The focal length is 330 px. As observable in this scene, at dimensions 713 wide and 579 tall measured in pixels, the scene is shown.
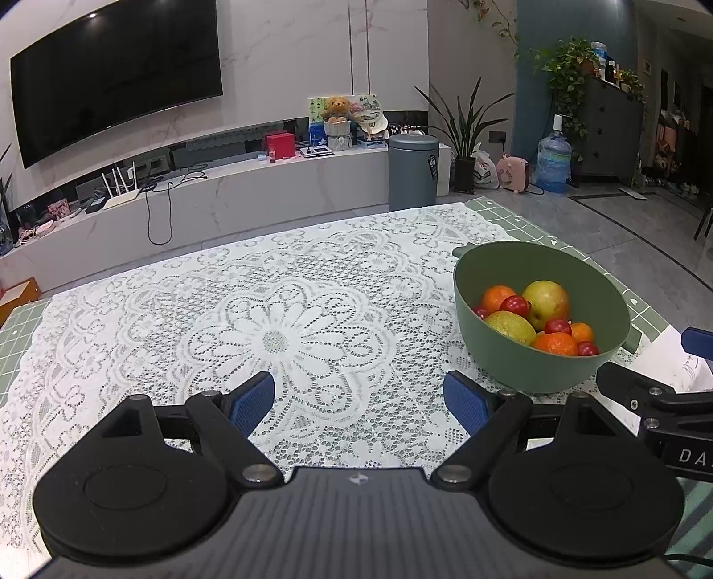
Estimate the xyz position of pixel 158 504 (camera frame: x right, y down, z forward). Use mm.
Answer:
(-35, 36, 41)

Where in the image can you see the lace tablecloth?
[285, 320]

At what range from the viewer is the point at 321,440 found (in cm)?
26.9

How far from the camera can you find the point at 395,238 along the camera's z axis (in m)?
0.562

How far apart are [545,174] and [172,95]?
95.35 inches

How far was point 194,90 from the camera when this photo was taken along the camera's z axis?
124.8 cm

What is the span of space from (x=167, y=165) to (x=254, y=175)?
0.554 m

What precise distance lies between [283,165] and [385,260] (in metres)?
1.214

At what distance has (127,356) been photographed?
1.140 feet

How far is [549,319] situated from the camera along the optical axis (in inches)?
12.63

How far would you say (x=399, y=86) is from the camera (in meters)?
1.679

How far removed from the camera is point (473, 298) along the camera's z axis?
0.366 metres

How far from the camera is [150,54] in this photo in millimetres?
1032

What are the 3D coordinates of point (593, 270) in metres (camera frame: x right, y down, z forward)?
(0.280, -0.033, 0.324)

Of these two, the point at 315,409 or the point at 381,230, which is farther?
the point at 381,230

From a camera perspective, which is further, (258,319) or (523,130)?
(523,130)

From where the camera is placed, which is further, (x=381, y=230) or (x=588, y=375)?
(x=381, y=230)

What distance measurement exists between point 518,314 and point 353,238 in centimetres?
32.8
